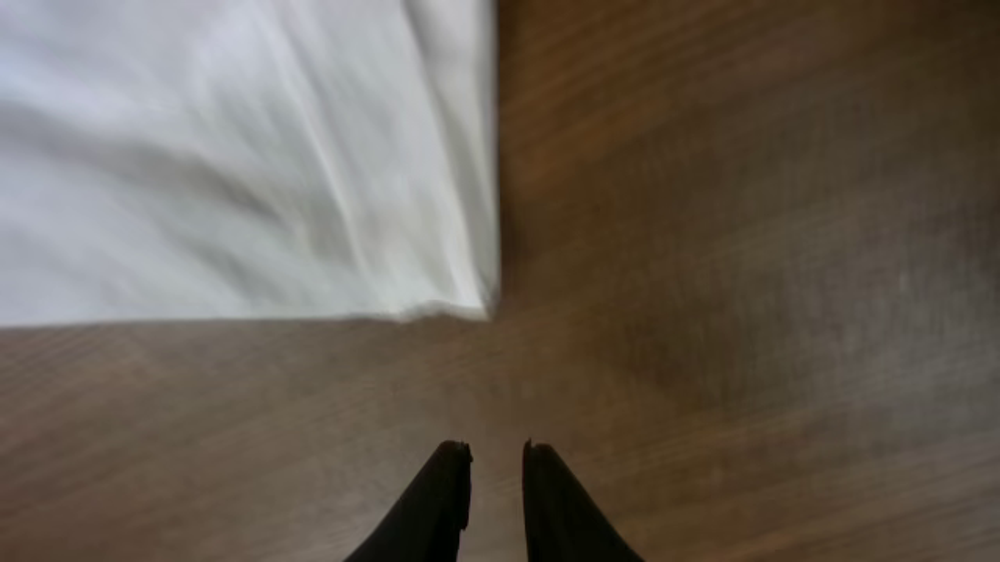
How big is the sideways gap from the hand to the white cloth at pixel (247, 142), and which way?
6.0 centimeters to the left
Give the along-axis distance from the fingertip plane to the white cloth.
Around 5.2 centimeters
